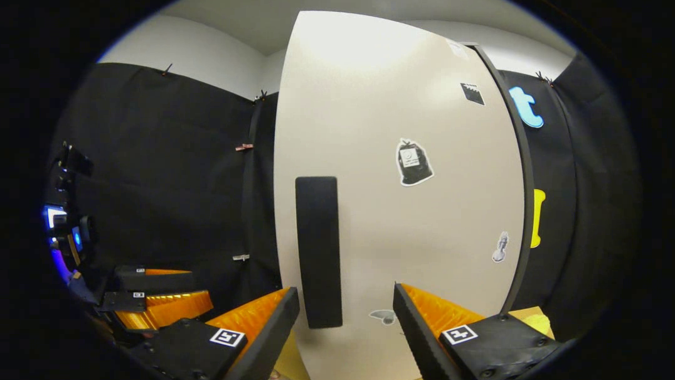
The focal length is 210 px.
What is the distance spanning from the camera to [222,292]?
0.73 meters

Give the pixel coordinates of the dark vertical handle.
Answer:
[318, 250]

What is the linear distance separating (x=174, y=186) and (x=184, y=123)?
0.37m

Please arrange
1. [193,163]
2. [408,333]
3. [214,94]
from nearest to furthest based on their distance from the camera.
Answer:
[408,333], [193,163], [214,94]

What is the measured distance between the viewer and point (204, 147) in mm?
832

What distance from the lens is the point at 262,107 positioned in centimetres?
112.4

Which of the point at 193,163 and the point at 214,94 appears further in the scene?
the point at 214,94

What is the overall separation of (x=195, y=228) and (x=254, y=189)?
394mm

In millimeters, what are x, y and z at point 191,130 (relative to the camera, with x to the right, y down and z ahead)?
(-733, -345, 775)

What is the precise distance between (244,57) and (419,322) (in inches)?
77.96

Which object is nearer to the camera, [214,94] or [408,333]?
[408,333]

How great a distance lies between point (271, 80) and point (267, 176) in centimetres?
87.0

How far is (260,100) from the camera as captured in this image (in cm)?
115.4

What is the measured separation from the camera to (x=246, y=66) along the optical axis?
1.23 m

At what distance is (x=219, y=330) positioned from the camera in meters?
0.07

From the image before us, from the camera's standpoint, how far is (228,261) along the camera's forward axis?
0.81 meters

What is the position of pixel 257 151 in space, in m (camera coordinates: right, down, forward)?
(-0.450, -0.251, 1.050)

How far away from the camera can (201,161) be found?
807 millimetres
